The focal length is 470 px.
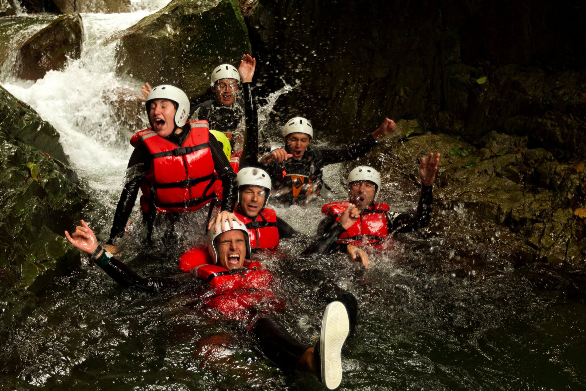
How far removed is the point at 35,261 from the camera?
4.81 m

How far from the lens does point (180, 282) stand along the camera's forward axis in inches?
179

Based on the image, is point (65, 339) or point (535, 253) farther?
point (535, 253)

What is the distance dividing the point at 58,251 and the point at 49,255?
0.35 feet

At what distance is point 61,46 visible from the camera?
9266 mm

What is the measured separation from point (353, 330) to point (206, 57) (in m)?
7.04

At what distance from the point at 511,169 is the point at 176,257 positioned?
469cm

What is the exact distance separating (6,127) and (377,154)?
17.9 feet

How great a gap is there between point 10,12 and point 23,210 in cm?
959

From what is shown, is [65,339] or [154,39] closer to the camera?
[65,339]

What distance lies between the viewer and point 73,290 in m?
4.75

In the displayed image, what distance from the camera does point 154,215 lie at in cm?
551

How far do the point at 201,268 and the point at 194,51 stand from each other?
20.3 ft

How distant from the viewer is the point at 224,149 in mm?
6184

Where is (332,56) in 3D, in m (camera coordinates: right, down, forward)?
(0.74, -2.58, 8.78)

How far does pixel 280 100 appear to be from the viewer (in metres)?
9.62

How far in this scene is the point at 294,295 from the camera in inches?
181

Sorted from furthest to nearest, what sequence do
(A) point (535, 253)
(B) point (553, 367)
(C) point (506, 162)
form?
(C) point (506, 162) > (A) point (535, 253) > (B) point (553, 367)

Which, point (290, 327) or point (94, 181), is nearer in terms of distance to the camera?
point (290, 327)

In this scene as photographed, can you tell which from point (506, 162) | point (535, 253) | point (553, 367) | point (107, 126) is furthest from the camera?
point (107, 126)

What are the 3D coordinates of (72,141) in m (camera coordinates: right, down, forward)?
(-3.92, -0.96, 8.39)

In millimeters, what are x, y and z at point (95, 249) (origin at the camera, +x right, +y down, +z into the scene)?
(-1722, 468, 4117)

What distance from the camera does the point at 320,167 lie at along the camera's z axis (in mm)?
6809
